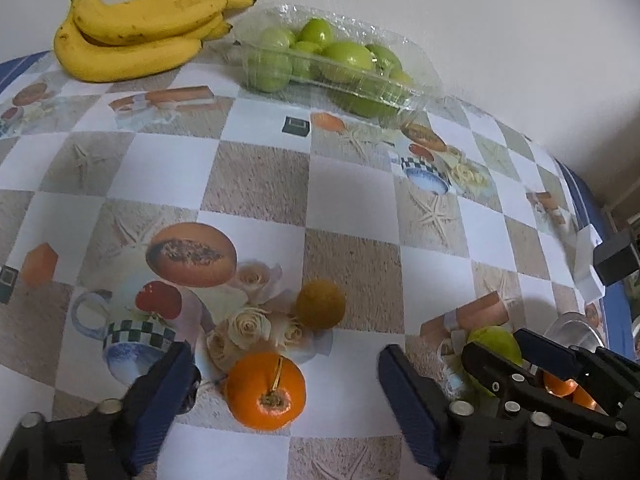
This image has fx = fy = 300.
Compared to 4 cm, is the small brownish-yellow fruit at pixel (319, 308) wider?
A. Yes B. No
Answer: B
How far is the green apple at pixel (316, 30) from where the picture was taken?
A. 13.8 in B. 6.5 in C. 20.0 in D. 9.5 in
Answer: D
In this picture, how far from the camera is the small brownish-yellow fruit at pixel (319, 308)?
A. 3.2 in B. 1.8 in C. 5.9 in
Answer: C
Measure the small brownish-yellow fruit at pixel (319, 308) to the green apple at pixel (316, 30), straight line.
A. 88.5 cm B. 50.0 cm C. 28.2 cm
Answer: C
